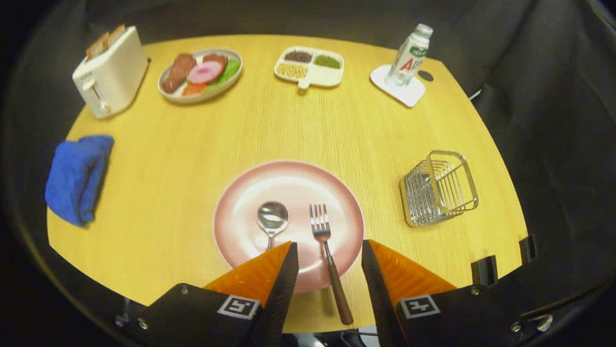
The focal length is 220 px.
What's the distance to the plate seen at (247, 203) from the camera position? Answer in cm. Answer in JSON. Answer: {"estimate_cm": 29.5}
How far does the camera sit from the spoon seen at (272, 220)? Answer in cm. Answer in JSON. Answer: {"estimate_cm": 27.9}
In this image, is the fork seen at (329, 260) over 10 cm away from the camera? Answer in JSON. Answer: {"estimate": true}
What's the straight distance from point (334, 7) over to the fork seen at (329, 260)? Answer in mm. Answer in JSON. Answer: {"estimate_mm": 697}
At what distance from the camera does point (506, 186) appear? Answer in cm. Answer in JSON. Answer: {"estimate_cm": 37.6}
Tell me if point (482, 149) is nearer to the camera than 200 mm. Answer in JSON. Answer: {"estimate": false}
